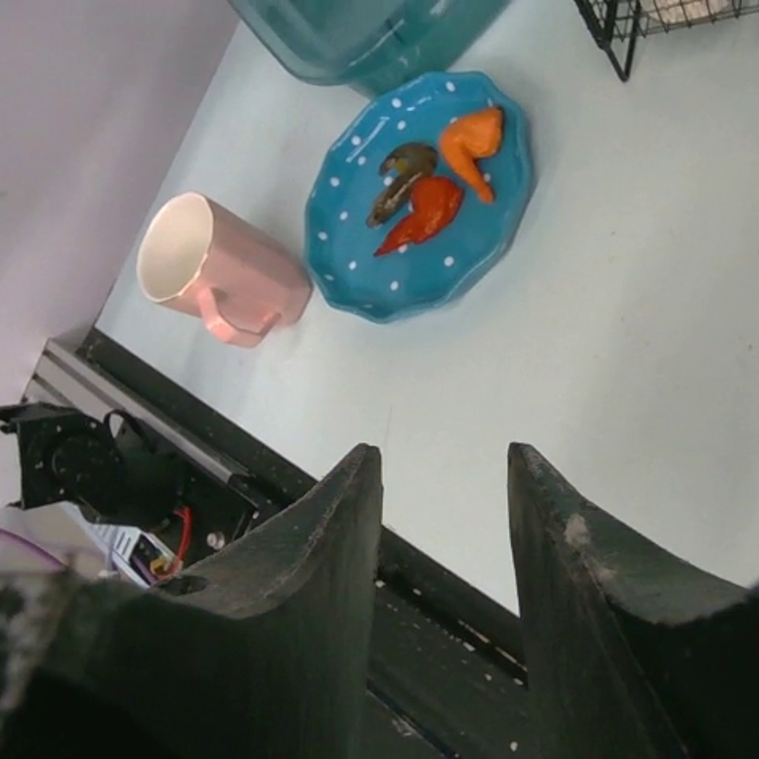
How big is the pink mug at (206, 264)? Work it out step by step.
Physical size ≈ 12.7 cm
Opposite edges: (147, 231), (299, 316)
Size in pixels = sqrt((299 - 147)^2 + (316 - 231)^2) = 174 px
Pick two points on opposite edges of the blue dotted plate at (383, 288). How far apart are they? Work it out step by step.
Physical size ≈ 19.4 cm
Opposite edges: (323, 292), (513, 102)
Size in pixels = sqrt((513 - 323)^2 + (292 - 102)^2) = 269 px
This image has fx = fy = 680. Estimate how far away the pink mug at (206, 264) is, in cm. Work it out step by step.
Depth = focal length * physical size / size in pixels = 680 * 12.7 / 174 = 49.6 cm
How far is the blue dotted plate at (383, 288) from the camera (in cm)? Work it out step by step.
Depth = focal length * physical size / size in pixels = 680 * 19.4 / 269 = 49.0 cm
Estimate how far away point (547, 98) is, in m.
0.478
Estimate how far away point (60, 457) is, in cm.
46.8
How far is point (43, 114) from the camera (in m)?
0.683
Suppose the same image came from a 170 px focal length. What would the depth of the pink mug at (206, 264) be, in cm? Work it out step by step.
Depth = focal length * physical size / size in pixels = 170 * 12.7 / 174 = 12.4 cm
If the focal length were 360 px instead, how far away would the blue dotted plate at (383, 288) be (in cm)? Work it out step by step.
Depth = focal length * physical size / size in pixels = 360 * 19.4 / 269 = 26.0 cm
